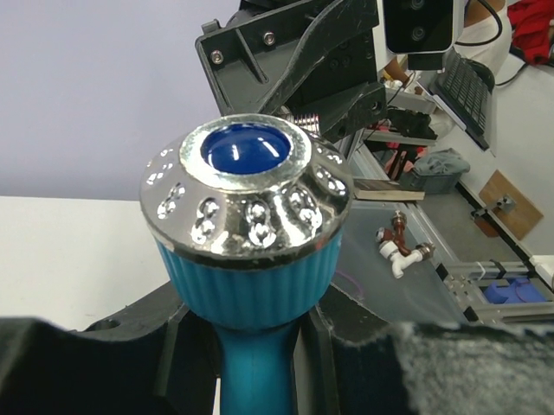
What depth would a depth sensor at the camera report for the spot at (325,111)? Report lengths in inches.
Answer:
I'd estimate 8.9 inches.
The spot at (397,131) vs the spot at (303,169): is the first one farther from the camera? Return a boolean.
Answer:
True
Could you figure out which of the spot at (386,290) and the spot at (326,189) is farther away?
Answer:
The spot at (386,290) is farther.
